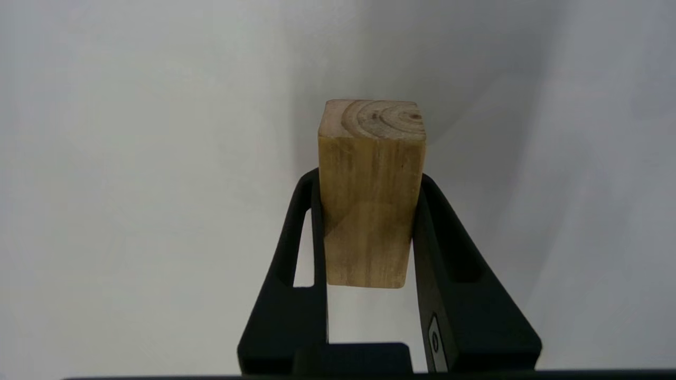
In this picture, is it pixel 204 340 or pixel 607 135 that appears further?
pixel 204 340

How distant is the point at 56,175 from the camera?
0.156 metres

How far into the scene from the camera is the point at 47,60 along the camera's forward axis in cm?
12.8

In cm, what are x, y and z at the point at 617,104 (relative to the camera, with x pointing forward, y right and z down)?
(11.2, 9.1, -3.0)

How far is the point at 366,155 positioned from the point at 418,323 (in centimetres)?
12.0

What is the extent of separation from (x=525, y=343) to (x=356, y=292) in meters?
0.114

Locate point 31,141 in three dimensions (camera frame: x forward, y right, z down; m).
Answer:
(0.148, -0.137, -0.023)

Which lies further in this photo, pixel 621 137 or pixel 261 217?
pixel 261 217

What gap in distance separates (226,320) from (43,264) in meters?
0.107

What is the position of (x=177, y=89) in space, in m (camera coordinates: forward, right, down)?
(0.128, -0.062, -0.040)

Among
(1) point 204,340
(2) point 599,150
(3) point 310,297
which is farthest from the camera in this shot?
(1) point 204,340

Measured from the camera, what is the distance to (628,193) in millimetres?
128

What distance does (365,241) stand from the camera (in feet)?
0.363

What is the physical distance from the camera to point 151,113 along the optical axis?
0.441ft

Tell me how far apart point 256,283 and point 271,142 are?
0.269 feet

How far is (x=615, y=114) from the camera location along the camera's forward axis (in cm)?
11.4

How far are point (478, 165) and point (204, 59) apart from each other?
0.354 feet

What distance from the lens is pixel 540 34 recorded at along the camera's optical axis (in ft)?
0.342

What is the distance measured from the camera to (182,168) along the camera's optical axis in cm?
14.6

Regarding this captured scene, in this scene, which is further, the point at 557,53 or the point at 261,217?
the point at 261,217

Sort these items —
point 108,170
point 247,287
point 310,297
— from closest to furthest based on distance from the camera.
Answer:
point 310,297 < point 108,170 < point 247,287

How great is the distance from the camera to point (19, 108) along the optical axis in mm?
140

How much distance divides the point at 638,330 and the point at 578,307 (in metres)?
0.034
